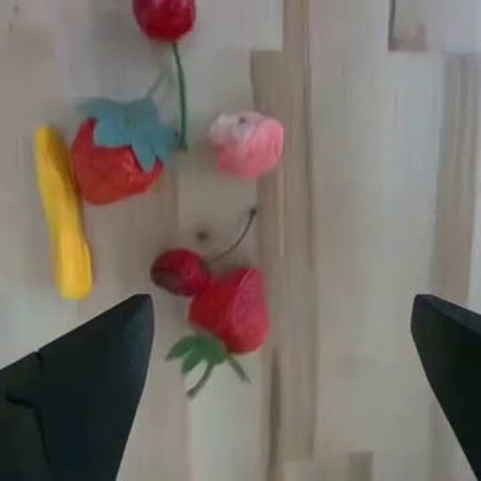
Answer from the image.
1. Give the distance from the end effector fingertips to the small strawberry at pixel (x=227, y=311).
Roughly 61mm.
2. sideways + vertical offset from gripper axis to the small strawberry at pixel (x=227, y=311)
Left: 21mm and down: 28mm.
